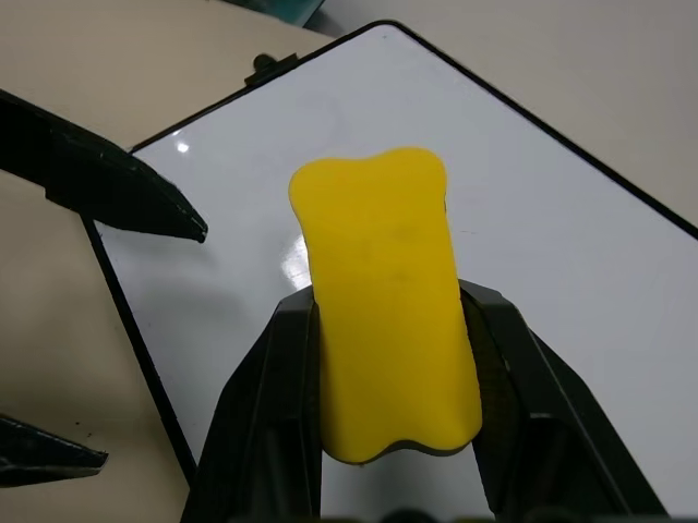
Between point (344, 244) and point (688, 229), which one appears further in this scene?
point (688, 229)

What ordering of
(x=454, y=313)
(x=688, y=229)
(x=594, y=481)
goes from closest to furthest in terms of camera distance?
1. (x=594, y=481)
2. (x=454, y=313)
3. (x=688, y=229)

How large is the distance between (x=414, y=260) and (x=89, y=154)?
107 millimetres

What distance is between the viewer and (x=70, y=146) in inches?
5.07

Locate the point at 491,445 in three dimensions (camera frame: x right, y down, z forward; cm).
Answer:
(2.5, 3.1, 7.1)

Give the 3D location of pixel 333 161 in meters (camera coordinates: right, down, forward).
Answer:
(-0.002, -0.023, 0.099)

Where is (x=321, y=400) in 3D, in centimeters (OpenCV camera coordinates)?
(-0.4, 2.5, 7.8)

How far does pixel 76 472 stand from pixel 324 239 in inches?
3.43

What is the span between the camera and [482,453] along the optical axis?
76 millimetres

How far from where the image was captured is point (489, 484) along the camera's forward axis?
0.07 m

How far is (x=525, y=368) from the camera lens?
66 mm

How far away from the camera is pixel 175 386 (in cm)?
15.6

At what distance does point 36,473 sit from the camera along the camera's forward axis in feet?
0.33

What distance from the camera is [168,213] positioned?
0.14m

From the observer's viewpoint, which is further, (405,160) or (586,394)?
(405,160)

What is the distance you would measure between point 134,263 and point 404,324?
0.475 ft

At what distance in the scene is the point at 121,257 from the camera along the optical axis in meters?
0.19

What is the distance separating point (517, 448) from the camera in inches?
2.50

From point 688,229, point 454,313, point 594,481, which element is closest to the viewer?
point 594,481

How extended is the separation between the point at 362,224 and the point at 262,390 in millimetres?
41

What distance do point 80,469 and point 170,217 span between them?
0.249 feet

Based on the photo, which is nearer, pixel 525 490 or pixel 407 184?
pixel 525 490
